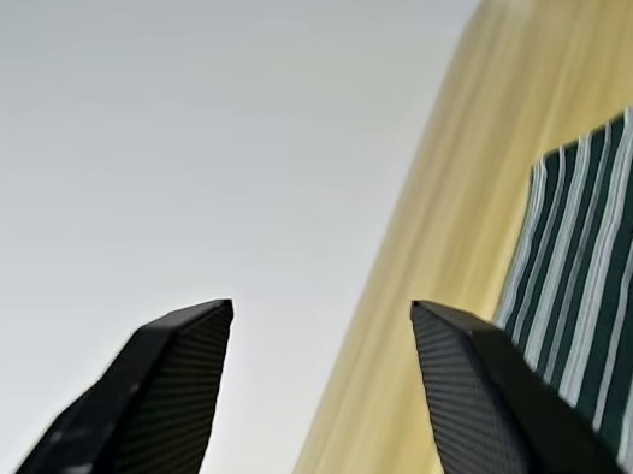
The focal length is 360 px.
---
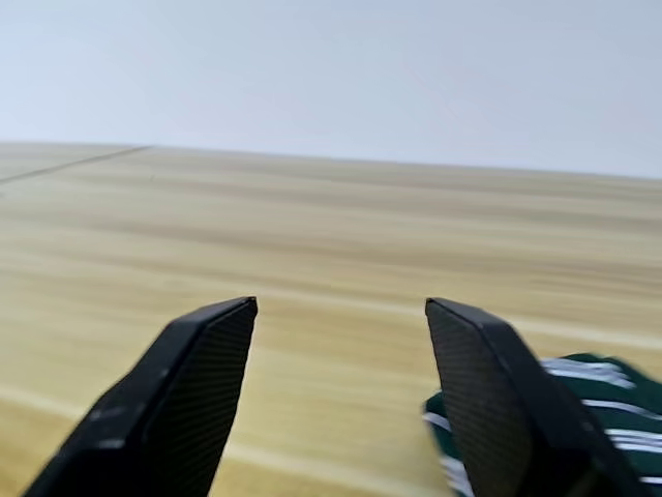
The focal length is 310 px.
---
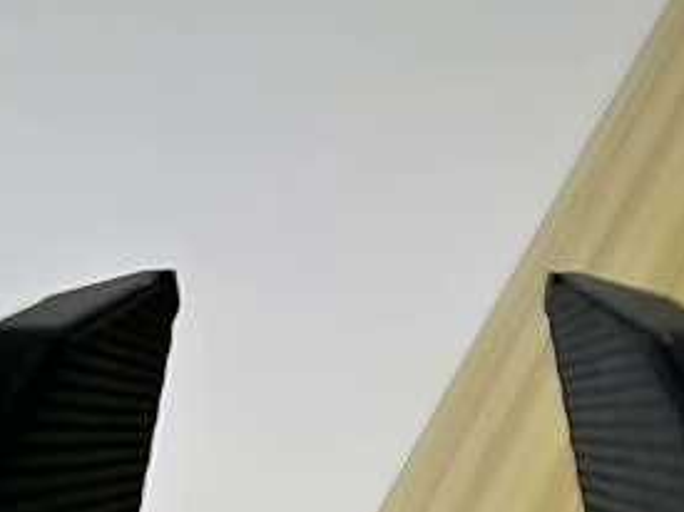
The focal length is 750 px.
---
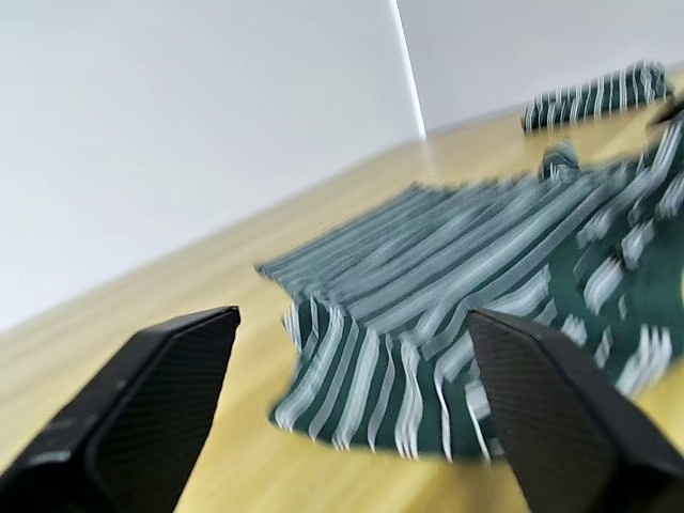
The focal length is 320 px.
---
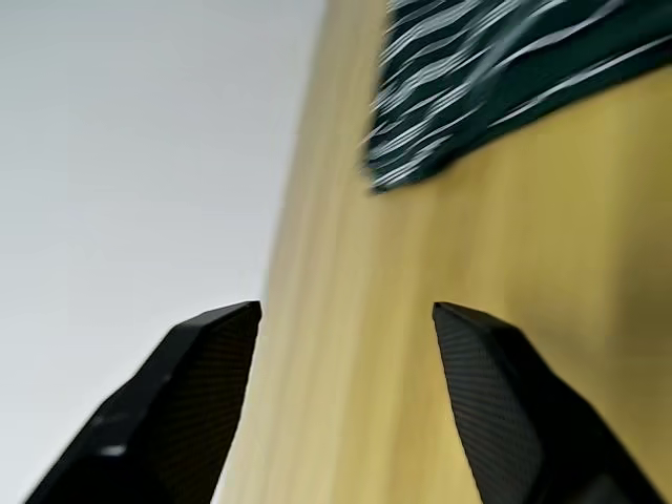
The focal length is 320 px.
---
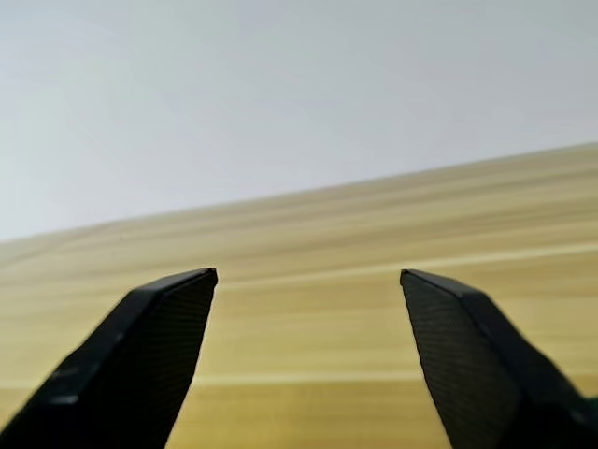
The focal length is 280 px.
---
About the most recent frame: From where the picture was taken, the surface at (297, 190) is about 22.2 inches away.
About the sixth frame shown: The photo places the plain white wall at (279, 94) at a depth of 19.1 inches.
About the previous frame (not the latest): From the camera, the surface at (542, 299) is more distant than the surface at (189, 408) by 2.9 inches.
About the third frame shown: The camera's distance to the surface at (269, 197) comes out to 25.8 inches.
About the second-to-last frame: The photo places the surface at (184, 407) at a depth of 2.3 inches.
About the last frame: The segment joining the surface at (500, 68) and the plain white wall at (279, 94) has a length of 13.9 inches.
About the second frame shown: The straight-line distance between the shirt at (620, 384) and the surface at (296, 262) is 9.5 inches.
